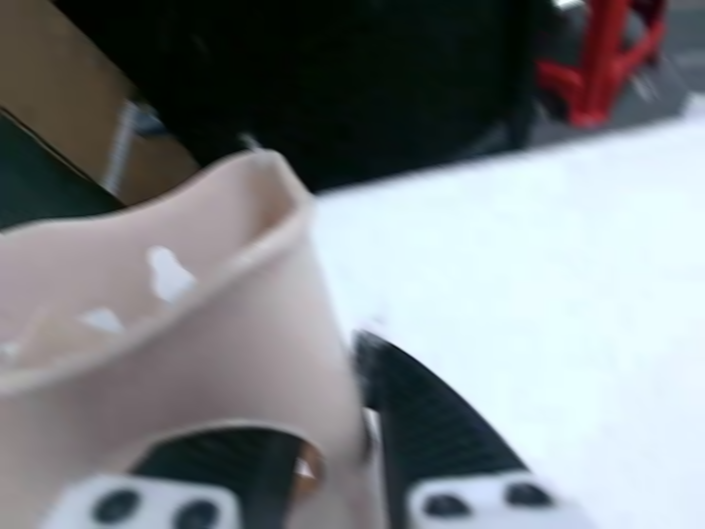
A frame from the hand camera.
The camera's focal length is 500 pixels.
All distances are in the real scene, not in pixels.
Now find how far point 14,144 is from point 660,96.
approx 1.384 m
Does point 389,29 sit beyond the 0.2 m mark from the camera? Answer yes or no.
Yes.
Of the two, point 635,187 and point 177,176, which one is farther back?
Point 177,176 is farther.
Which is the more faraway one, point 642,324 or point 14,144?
Looks like point 14,144.
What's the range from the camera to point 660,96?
Maybe 1.203 m.
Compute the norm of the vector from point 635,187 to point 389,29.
Straight line: 0.290 m.
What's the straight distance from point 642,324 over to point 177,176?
Just about 1.234 m.
